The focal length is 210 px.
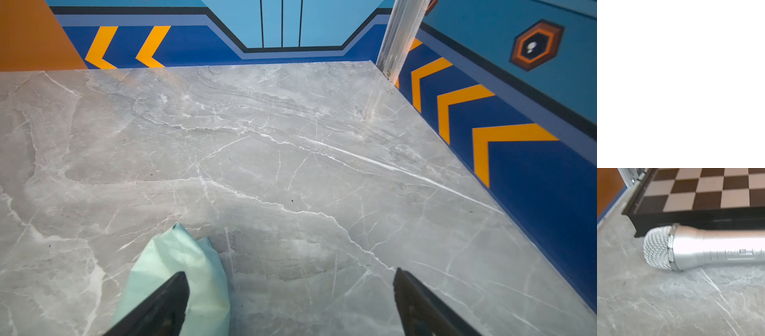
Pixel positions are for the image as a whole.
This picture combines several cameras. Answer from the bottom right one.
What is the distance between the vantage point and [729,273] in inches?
9.25

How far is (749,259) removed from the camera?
8.47 inches

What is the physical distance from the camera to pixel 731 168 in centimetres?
31.4

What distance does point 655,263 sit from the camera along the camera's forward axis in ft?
0.804

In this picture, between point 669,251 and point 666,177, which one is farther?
point 666,177

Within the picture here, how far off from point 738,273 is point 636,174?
37.1cm

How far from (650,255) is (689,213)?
6.8cm

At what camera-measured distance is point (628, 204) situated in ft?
1.018

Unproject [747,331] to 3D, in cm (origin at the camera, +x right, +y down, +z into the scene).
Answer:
(6.0, 6.8, 18.6)

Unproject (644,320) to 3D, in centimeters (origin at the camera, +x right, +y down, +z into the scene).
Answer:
(-3.1, 6.2, 23.1)

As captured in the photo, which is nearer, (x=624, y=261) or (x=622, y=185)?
(x=624, y=261)

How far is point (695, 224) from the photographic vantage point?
27.8 centimetres

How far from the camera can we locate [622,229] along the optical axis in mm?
344

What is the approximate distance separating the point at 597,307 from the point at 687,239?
4.58 inches

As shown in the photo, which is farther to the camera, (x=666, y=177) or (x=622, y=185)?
(x=622, y=185)

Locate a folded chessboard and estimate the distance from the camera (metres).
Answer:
(748, 177), 0.285 metres

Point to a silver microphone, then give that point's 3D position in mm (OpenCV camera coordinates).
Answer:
[748,248], at (69, -3, 210)

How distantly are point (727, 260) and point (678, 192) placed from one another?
0.124 m

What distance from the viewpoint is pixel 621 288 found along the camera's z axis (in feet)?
0.880
